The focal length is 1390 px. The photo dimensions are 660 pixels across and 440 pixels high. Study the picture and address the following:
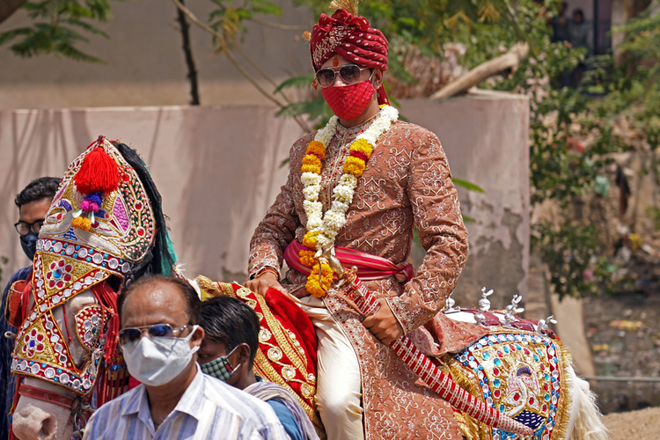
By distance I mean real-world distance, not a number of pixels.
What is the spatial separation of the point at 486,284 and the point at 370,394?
833 cm

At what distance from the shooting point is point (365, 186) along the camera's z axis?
19.2ft

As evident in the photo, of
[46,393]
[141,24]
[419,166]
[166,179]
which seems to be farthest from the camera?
[141,24]

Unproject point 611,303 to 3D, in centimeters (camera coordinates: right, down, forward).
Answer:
(417, 123, 2056)

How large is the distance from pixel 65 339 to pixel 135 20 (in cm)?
1123

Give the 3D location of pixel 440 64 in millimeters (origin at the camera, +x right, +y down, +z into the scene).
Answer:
(1265, -1779, 15883)

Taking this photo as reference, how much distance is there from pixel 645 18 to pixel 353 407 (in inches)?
769

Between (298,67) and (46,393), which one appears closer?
(46,393)

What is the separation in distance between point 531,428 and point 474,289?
7.55 m

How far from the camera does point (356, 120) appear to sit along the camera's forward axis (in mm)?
6137

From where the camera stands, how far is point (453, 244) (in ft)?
18.2

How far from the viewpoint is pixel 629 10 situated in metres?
26.9

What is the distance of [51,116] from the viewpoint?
1309 centimetres

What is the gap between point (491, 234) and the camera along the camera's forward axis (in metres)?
13.5

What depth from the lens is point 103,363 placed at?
16.2 feet

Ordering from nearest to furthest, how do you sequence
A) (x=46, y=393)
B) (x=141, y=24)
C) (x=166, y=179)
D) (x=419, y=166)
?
(x=46, y=393) < (x=419, y=166) < (x=166, y=179) < (x=141, y=24)

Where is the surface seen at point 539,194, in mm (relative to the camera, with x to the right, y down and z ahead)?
(2587, -309, 17094)

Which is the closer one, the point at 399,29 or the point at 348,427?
the point at 348,427

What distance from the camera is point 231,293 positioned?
5.55 meters

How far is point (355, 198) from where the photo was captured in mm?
5887

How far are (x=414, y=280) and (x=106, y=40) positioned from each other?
420 inches

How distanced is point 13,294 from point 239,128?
7759 millimetres

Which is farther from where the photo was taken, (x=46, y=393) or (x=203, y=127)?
(x=203, y=127)
